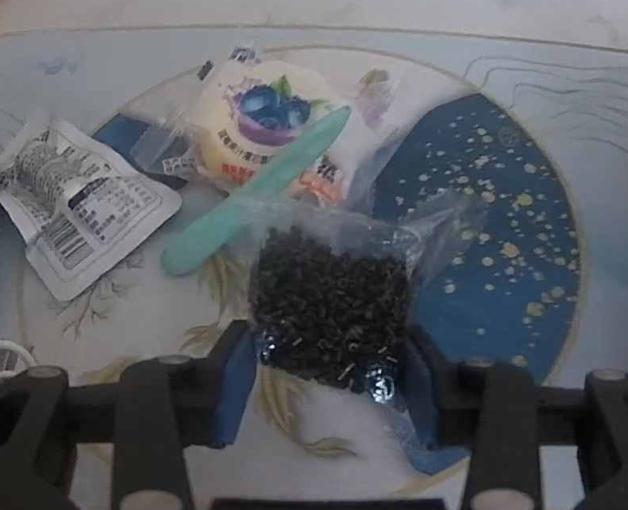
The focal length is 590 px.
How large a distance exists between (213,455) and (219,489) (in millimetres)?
13

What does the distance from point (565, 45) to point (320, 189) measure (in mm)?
196

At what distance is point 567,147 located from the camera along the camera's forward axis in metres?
0.27

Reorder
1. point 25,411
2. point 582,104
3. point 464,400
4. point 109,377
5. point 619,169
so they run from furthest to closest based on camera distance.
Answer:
1. point 582,104
2. point 619,169
3. point 109,377
4. point 464,400
5. point 25,411

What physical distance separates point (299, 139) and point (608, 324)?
14.0cm

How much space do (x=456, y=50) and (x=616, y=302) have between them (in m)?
0.17

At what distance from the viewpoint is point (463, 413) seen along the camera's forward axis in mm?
98

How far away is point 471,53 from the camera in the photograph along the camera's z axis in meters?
0.31

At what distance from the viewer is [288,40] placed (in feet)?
1.08

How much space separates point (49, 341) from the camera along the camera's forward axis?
22.3 centimetres

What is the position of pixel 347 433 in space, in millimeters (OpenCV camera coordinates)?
(11, 61, 196)

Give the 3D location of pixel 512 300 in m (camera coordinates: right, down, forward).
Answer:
(0.076, 0.018, 0.220)

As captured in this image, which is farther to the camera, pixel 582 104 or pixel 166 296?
pixel 582 104

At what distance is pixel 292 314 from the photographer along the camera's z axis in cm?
14.2

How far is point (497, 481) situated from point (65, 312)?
0.682 feet

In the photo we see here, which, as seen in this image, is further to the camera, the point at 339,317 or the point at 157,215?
the point at 157,215

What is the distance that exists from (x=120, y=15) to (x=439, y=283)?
11.14 inches

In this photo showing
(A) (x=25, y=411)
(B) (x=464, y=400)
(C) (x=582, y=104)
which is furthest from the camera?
(C) (x=582, y=104)

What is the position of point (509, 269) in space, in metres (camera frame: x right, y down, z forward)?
(0.078, 0.007, 0.229)

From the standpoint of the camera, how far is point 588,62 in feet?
0.99

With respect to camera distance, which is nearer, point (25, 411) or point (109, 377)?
point (25, 411)

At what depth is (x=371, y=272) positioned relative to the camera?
14.1cm

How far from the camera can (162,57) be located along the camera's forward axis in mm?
329
